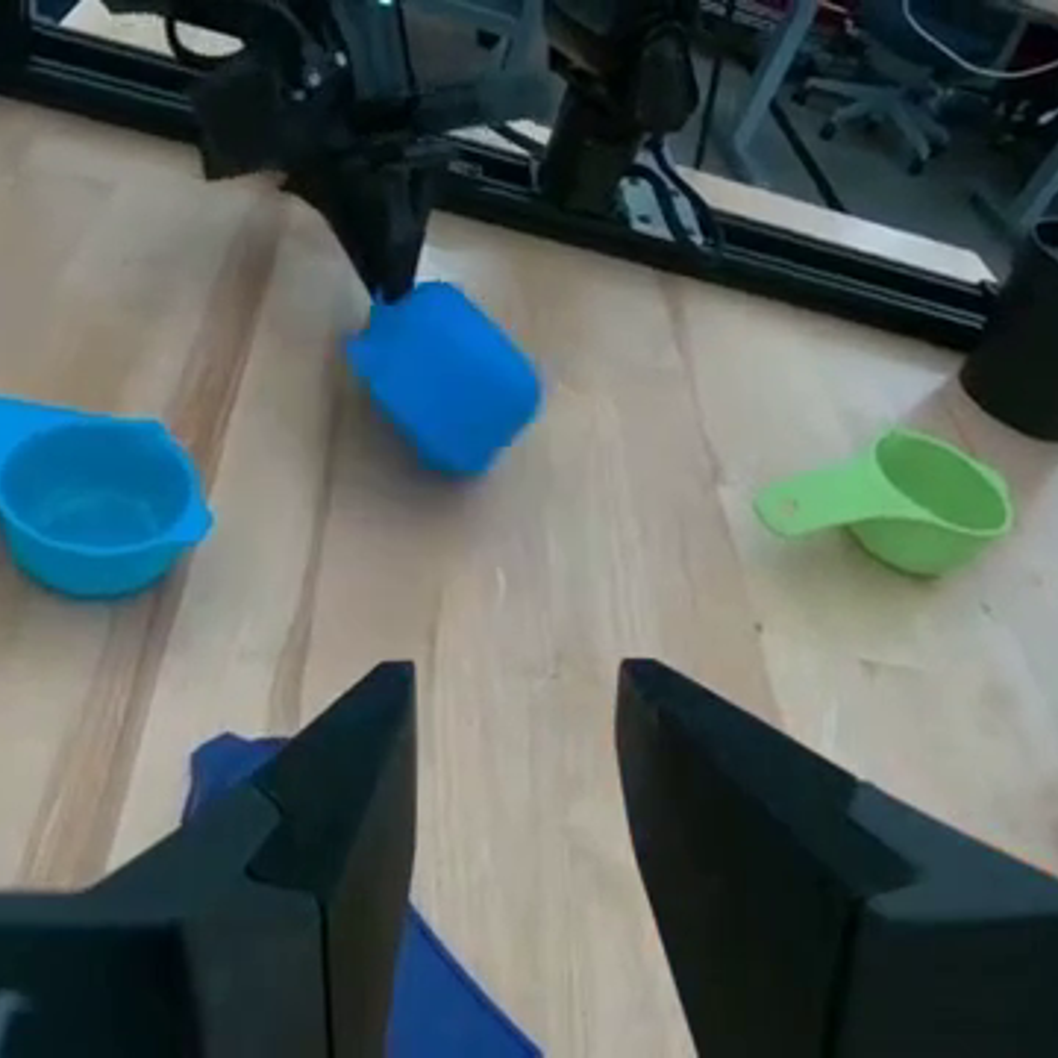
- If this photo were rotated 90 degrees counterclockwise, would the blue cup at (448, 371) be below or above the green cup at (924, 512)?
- below
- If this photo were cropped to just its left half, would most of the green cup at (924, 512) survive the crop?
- no
